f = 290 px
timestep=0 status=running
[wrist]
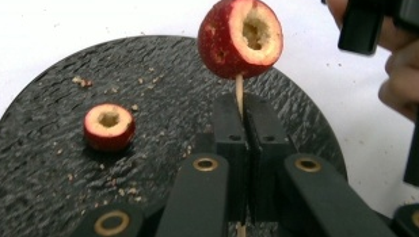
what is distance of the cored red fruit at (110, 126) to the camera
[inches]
The photo places the cored red fruit at (110, 126) at a depth of 7.0in.

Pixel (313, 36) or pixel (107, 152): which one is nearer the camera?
Checking pixel (313, 36) against pixel (107, 152), the one with less depth is pixel (107, 152).

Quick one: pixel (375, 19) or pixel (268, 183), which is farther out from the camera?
Between pixel (268, 183) and pixel (375, 19), the object deeper in the scene is pixel (375, 19).

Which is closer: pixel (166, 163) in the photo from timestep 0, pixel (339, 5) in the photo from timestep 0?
Between pixel (166, 163) in the photo from timestep 0 and pixel (339, 5) in the photo from timestep 0, the one closer to the camera is pixel (339, 5) in the photo from timestep 0.

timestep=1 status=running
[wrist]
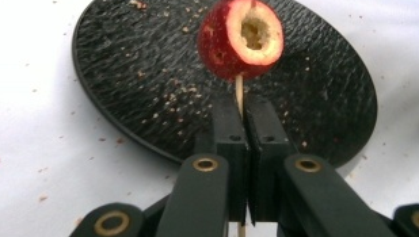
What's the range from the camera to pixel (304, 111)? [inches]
As far as I can tell, pixel (304, 111) is 7.6in from the camera.

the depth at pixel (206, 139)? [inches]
Pixel (206, 139) is at a depth of 3.5in.

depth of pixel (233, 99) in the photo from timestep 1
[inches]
Seen from the camera, pixel (233, 99) in the photo from timestep 1 lies at a depth of 4.0in.

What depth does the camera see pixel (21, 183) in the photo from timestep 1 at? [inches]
The camera sees pixel (21, 183) in the photo from timestep 1 at a depth of 5.4in.

